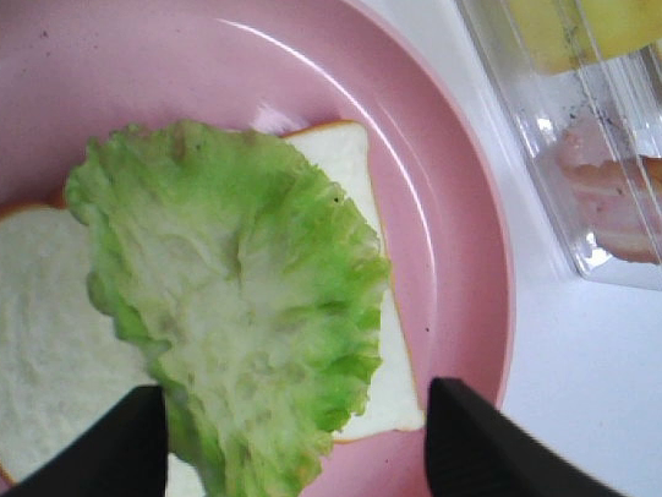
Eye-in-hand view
How far above or below the gripper's pointing line is the plate located at [10, 81] in the wrist camera image? A rough figure will do.
Answer:
up by 6 cm
Lateral offset, tool tip to the plate located at [10, 81]? A rough figure will do.
Answer:
left by 8 cm
Report the distance the plate located at [10, 81] lies ahead of the fingertips along the gripper's heading. A rough figure will do.
Answer:
7 cm
